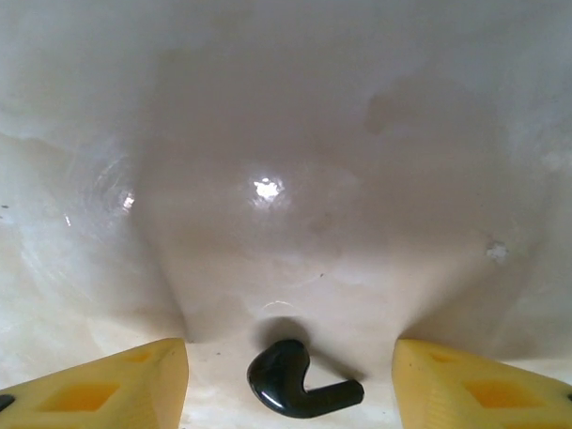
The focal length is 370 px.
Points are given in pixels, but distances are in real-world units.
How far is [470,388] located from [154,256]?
6.8cm

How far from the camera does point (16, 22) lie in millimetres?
53

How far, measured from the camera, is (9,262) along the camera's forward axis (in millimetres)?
86

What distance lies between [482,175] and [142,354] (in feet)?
0.25

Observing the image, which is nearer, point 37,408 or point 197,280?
point 37,408

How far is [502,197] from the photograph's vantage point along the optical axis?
6.2cm

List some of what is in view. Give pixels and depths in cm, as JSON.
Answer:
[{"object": "black earbud", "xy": [282, 377], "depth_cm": 8.5}]

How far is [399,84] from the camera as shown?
5.3cm

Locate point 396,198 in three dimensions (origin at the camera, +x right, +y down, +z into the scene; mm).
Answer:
(19, -3, 64)

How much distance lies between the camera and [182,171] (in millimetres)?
66

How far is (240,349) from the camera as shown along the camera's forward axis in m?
0.10

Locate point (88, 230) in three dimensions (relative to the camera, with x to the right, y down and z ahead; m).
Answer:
(-0.041, 0.003, 0.077)

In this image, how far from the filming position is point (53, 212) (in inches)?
2.94

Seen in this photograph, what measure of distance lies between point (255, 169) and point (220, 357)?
6.0cm

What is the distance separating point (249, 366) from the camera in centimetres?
9.2
